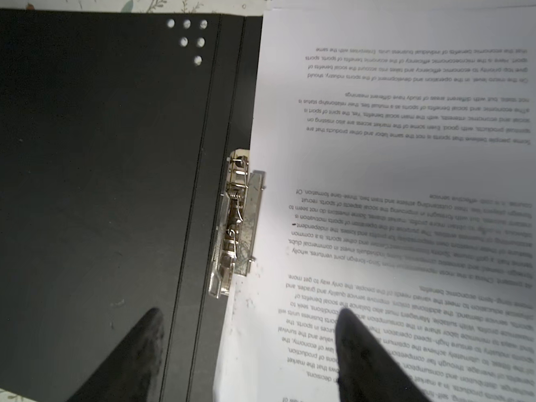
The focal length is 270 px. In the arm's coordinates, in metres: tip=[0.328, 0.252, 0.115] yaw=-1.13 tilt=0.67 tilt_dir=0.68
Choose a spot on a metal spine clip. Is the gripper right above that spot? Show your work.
Metal spine clip: at (235, 219)
Where the gripper would land: (273, 273)
Gap right in the image ≈ -0.027 m
Gap up in the image ≈ 0.035 m
Image right, in the arm's axes = (cos(yaw), sin(yaw)) = (cos(-1.13), sin(-1.13)) = (0.427, -0.904)
Image up, in the arm's axes = (-sin(yaw), cos(yaw)) = (0.904, 0.427)
Move = gap right * image right + gap up * image up = -0.027 * (0.427, -0.904) + 0.035 * (0.904, 0.427) = (0.020, 0.039) m
Goal = tip + move = (0.328, 0.252) + (0.020, 0.039) = (0.348, 0.291) m
Distance to move = sqrt(0.020^2 + 0.039^2) = 0.044 m
Lined up (within 0.02 m)? 0.044 >= 0.02, so no
